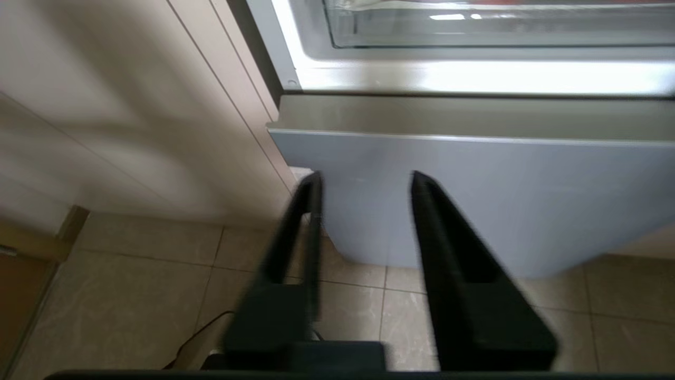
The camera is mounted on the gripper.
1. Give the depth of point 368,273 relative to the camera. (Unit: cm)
The depth is 114.6 cm.
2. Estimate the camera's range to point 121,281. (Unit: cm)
It's 130.6 cm away.
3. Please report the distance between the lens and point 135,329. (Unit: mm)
Roughly 1219 mm from the viewpoint.
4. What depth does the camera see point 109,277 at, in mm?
Point 109,277 sits about 1324 mm away.
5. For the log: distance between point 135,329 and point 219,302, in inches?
About 13.1 in apart.
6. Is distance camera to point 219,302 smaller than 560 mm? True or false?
false
